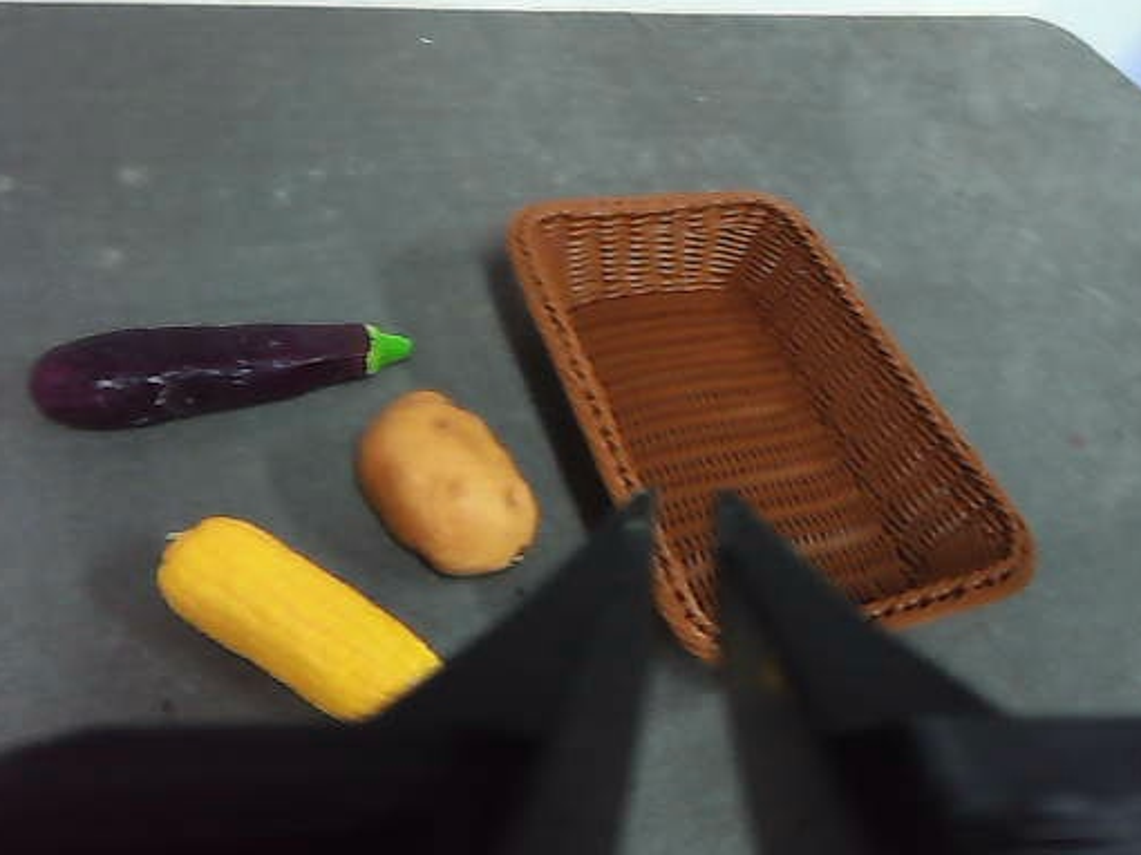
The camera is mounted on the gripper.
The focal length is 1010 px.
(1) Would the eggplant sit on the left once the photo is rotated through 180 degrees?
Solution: no
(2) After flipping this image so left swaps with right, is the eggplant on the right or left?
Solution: right
